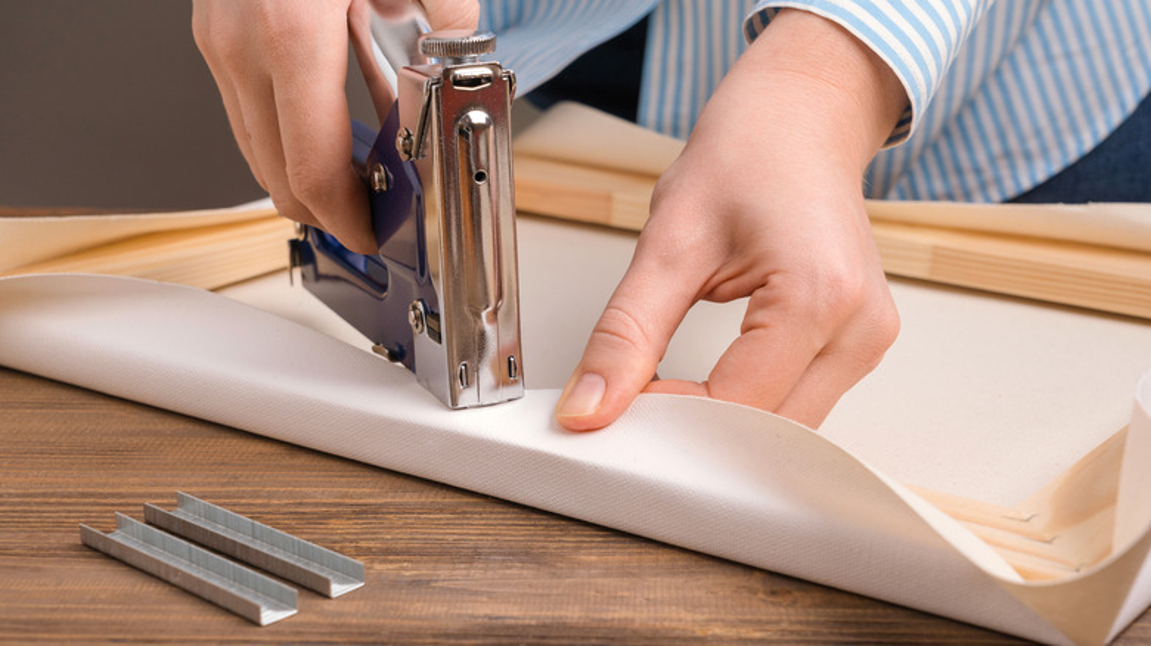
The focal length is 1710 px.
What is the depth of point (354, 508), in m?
0.529
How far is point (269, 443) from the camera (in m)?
0.575
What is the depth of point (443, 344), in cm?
55.0
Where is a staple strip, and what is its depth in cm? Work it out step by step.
Location: (195, 570)
Edges: (80, 525), (295, 611)
Apparent span = √((295 - 80)² + (611 - 525)²) = 232 px
Actual span ≈ 6.6 cm
Depth = focal length · actual span / apparent span = 1710 · 6.6 / 232 = 48.6 cm
